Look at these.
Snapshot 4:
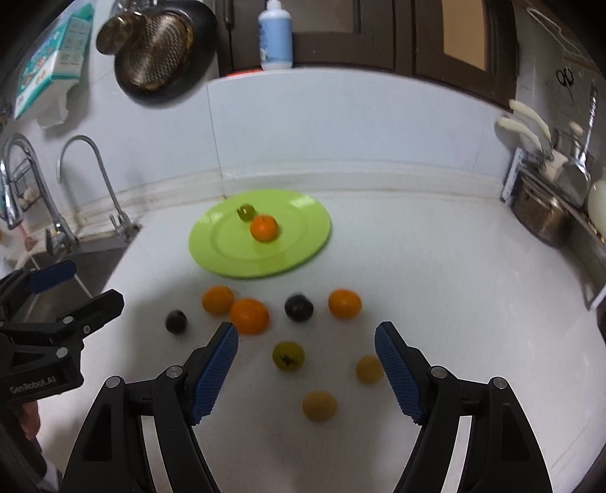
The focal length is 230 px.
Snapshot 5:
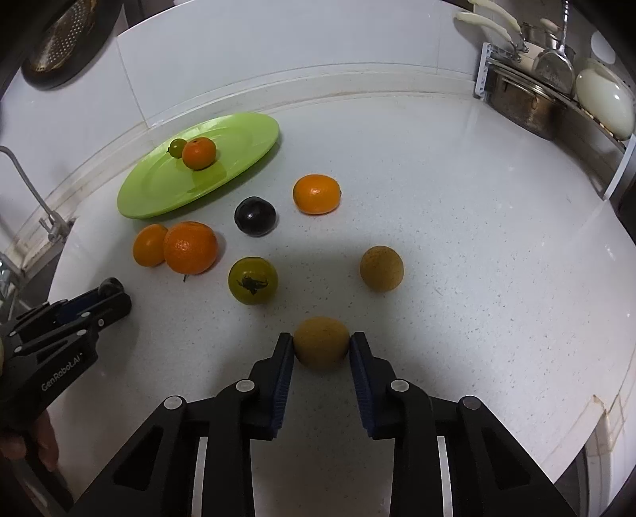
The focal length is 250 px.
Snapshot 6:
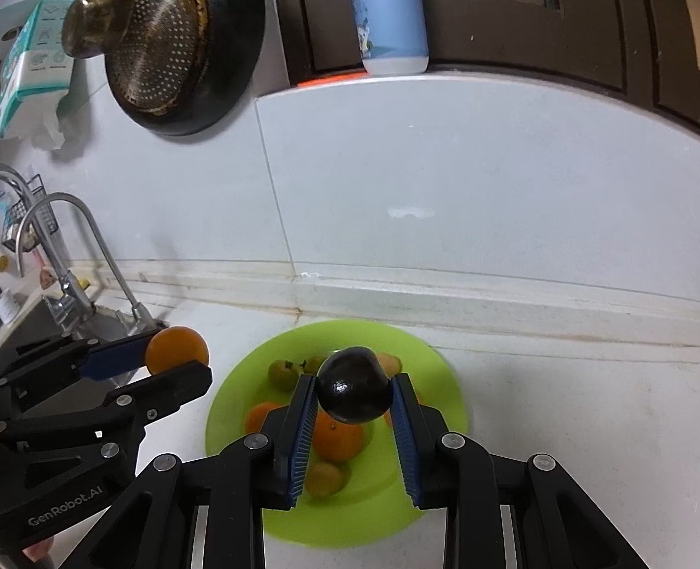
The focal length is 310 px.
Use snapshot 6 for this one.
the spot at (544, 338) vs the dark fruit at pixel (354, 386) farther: The spot at (544, 338).
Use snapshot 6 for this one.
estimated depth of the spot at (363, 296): 32.9 centimetres.
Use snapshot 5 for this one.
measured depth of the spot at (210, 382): 12.0 centimetres.
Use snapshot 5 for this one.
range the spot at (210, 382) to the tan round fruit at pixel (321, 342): 7.3 centimetres.
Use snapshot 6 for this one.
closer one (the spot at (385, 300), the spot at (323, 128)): The spot at (323, 128).
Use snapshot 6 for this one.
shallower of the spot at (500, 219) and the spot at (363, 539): The spot at (363, 539).
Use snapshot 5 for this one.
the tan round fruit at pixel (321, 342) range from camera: 10.5 centimetres.
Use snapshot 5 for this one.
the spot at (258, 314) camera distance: 14.2 centimetres.
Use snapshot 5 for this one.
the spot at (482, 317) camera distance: 12.9 centimetres.
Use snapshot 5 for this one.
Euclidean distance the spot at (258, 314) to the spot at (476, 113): 51.0 centimetres.
